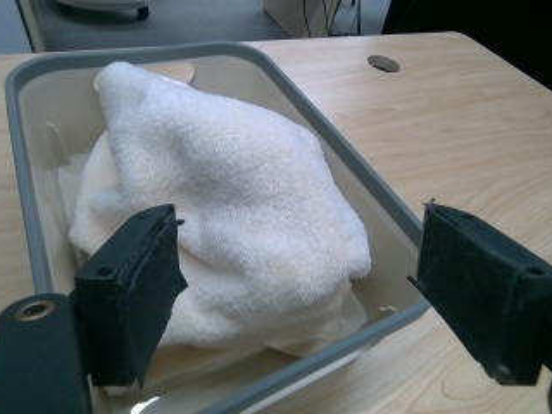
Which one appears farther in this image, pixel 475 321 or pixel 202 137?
pixel 202 137

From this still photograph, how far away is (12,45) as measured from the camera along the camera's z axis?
1.194m

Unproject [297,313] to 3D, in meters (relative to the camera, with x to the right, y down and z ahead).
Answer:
(0.009, 0.047, 0.168)

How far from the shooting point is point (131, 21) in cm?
169.3

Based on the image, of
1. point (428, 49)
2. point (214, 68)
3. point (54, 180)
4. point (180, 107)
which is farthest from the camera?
point (428, 49)

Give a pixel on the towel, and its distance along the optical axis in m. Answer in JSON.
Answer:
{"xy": [240, 199], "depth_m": 0.179}

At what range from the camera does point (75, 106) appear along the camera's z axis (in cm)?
29.0

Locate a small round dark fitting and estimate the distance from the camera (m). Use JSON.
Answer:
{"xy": [385, 62], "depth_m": 0.558}

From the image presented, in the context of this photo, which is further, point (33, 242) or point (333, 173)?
point (333, 173)

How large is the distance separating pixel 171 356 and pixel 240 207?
10.9cm

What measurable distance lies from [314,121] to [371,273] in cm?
11.5

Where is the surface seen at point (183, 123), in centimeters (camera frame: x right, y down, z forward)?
(-4.7, -4.2, 18.6)

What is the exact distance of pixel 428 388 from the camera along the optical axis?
0.815ft

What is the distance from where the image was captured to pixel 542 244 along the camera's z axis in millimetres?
361

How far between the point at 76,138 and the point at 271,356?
0.774 feet

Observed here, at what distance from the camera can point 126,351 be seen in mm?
68

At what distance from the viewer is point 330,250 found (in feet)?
0.559

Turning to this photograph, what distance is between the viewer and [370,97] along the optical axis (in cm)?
48.2

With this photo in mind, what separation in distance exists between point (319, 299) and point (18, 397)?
132 millimetres
